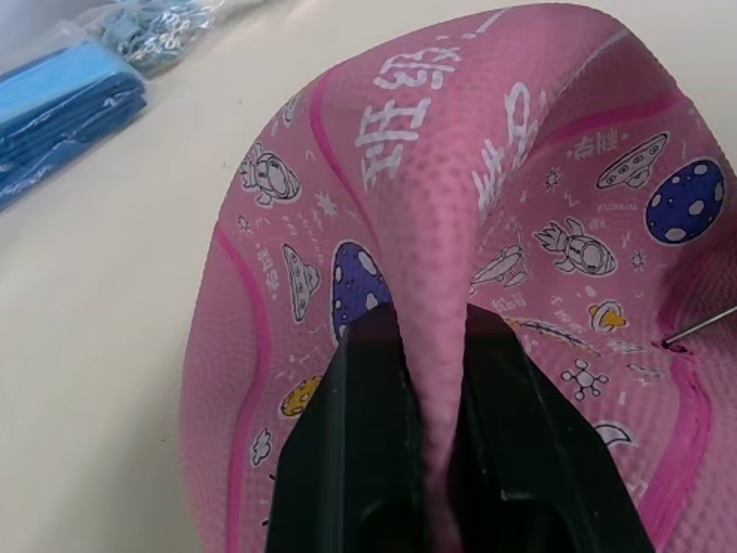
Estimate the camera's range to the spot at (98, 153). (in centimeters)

It's about 43.1 centimeters away.

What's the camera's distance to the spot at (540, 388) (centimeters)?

6.6 centimeters from the camera.

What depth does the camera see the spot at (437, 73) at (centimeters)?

I'd estimate 7.9 centimeters.

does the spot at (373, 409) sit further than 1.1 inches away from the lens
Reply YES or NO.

YES

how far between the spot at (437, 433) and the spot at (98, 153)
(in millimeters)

Somewhere around 435 millimeters.

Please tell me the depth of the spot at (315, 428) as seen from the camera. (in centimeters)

It's 6.2 centimeters away.

